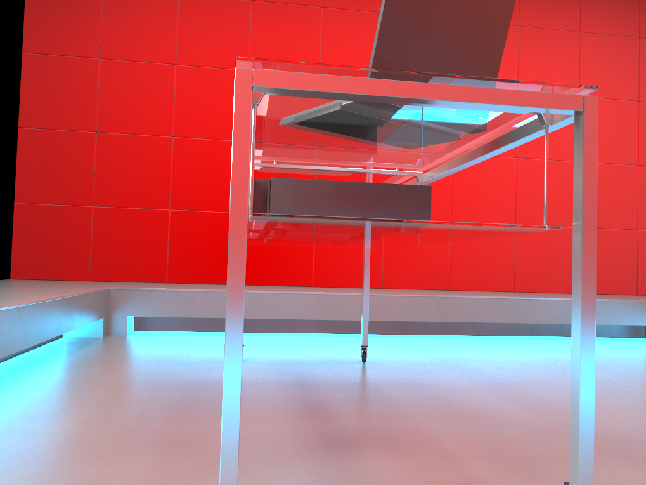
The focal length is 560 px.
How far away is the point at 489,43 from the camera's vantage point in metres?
1.12

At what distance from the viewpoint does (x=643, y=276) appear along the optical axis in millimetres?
4313

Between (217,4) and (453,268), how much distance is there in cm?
251

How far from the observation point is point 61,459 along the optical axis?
113 cm

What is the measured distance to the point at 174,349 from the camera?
8.42ft

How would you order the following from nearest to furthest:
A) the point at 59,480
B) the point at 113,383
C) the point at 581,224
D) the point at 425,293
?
the point at 581,224 → the point at 59,480 → the point at 113,383 → the point at 425,293

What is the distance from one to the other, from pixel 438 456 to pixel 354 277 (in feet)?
9.16

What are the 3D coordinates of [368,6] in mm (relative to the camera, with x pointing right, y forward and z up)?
(326, 4079, 1708)

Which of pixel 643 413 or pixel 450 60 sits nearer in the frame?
pixel 450 60

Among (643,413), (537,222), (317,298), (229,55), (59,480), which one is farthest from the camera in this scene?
(537,222)

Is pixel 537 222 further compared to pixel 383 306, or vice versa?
pixel 537 222

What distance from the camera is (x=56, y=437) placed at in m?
1.26

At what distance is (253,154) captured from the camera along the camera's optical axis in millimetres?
874

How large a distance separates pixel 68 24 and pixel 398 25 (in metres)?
3.53

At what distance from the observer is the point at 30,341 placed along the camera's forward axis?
6.21ft

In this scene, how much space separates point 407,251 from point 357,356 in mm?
1654

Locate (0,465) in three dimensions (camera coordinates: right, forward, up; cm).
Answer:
(-62, 109, -43)

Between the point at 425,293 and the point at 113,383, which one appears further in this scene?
the point at 425,293

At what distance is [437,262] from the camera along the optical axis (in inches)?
161

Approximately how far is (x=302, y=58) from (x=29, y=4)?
6.07 feet

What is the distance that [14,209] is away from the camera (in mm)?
3688

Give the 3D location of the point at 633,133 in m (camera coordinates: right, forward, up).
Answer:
(2.40, 4.34, 0.84)

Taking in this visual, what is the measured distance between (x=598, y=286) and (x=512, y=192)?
0.98 meters
